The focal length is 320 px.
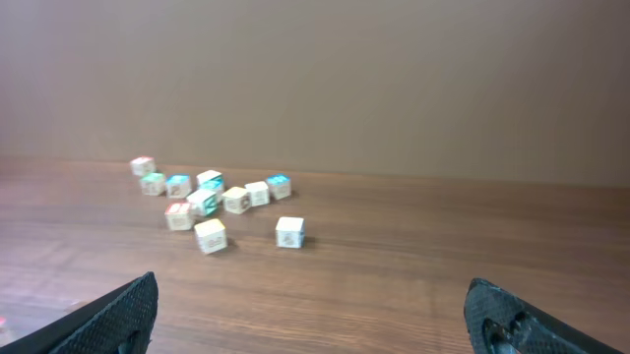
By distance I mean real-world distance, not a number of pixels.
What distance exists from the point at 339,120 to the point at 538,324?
0.55 metres

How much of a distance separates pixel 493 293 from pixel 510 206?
51.1 centimetres

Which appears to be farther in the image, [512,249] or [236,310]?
[512,249]

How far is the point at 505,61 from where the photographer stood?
515mm

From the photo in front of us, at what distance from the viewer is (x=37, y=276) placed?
1.222 ft

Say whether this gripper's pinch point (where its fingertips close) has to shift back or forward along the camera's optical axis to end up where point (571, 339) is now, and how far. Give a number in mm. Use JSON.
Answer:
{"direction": "back", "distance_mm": 34}

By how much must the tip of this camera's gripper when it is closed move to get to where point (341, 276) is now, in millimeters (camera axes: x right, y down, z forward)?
(34, 82, 276)

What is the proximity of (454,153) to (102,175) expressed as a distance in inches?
27.14

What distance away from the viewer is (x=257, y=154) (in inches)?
25.78

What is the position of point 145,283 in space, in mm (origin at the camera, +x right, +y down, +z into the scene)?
(-46, 30, 88)

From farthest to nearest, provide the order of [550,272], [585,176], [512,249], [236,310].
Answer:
[585,176] → [512,249] → [550,272] → [236,310]

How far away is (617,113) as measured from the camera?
1.711 ft

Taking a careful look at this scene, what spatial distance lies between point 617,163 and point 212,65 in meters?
0.74

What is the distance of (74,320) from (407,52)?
562mm

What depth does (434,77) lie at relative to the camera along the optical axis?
1.776 ft

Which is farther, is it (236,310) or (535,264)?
(535,264)

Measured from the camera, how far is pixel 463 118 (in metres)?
0.56

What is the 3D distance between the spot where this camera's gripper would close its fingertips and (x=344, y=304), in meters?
0.26

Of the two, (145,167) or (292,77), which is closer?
(292,77)

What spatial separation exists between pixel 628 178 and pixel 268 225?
2.086 feet

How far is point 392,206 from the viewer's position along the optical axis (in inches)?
20.36

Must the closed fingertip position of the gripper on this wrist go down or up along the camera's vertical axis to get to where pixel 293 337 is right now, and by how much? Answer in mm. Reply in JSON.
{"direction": "down", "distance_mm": 116}

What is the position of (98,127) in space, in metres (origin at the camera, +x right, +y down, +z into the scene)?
(-0.461, -0.105, 0.686)

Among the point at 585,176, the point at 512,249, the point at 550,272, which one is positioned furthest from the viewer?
the point at 585,176

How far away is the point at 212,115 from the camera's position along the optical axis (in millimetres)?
633

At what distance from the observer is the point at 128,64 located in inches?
24.19

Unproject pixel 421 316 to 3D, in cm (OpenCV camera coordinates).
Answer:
(11.0, 14.0, 31.8)
